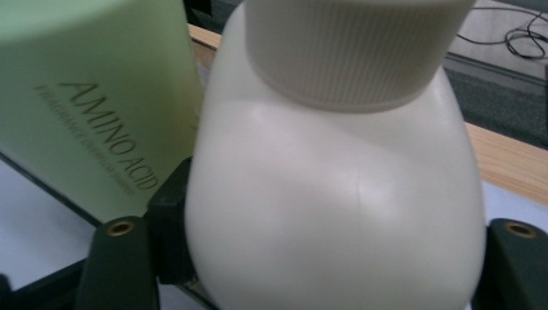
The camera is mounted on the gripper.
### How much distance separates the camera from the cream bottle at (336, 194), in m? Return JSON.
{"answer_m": 0.059}

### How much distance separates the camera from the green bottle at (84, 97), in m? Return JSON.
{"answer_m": 0.075}

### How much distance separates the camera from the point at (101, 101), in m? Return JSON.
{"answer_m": 0.079}

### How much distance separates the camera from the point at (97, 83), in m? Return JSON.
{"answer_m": 0.074}

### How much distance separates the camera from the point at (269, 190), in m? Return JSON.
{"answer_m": 0.060}

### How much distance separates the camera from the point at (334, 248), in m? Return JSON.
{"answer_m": 0.057}

